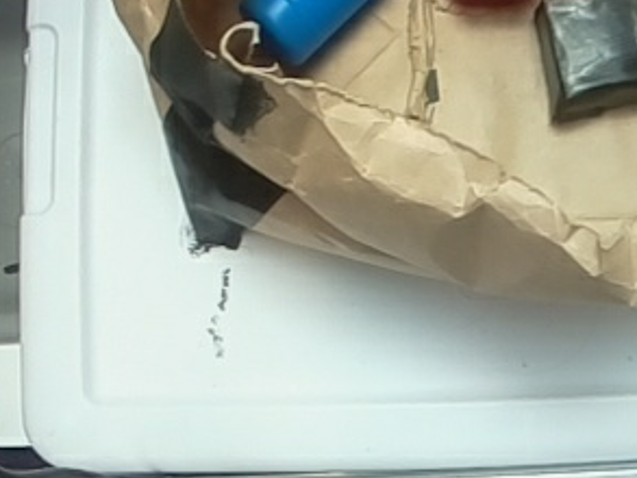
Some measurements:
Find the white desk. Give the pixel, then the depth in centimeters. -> <416, 372>, 28.0 cm
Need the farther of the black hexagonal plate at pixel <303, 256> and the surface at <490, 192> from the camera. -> not in view
